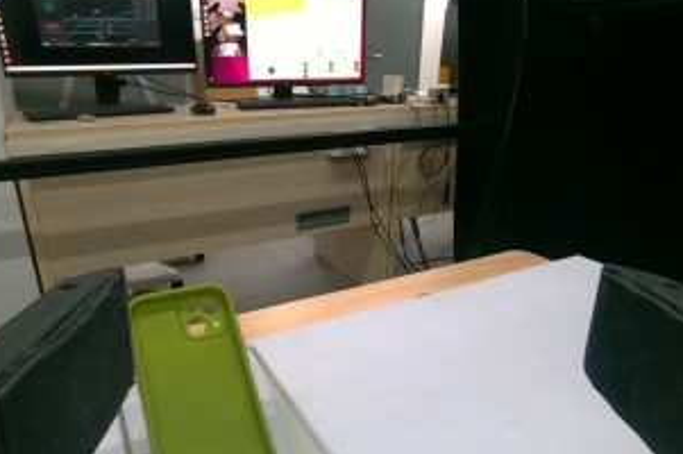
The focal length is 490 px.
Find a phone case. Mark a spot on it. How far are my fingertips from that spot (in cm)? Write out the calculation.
Where the fingertips would meet: at (346, 288), depth ≈ 11.4 cm
Phone case: at (203, 400), depth ≈ 33.3 cm
Ahead = object depth − fingertip depth = 33.3 − 11.4 = 21.9 cm
Right of the fingertips ≈ -7.9 cm
Down from the fingertips ≈ 9.1 cm
Straight-line distance = √(ahead² + right² + down²) = √(21.9² + (-7.9)² + 9.1²) = 25.0 cm
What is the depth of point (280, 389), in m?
0.314
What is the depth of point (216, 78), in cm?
176.0
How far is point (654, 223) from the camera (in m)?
1.271
